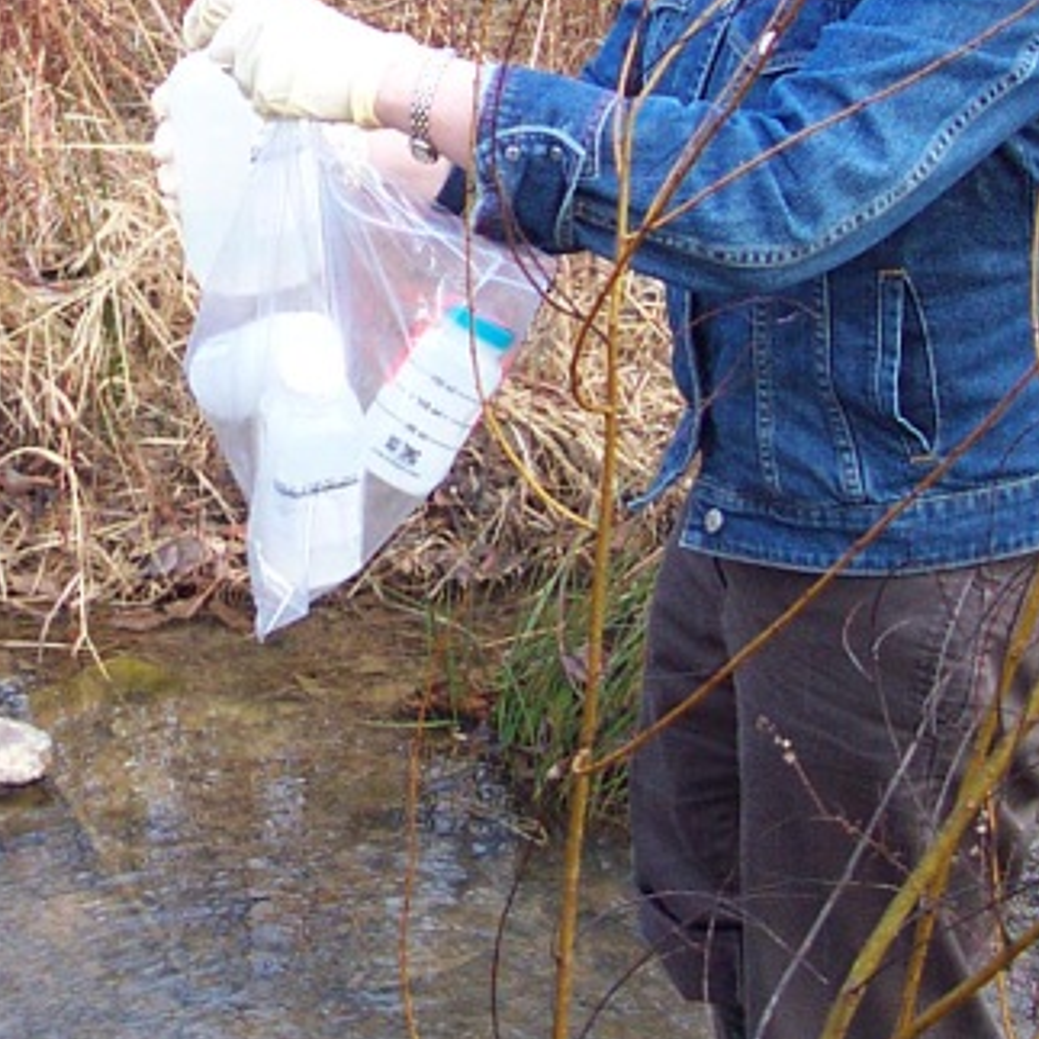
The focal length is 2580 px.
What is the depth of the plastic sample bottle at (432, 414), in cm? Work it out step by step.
Edge pixels: (483, 315), (385, 485)
True span ≈ 19.2 cm
Apparent span = √((483 - 385)² + (485 - 315)²) = 196 px
Depth = focal length · true span / apparent span = 2580 · 19.2 / 196 = 252.7 cm
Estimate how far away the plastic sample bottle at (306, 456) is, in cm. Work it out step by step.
Edge pixels: (304, 312), (297, 622)
True span ≈ 31.4 cm
Apparent span = √((304 - 297)² + (622 - 312)²) = 310 px
Depth = focal length · true span / apparent span = 2580 · 31.4 / 310 = 261.3 cm
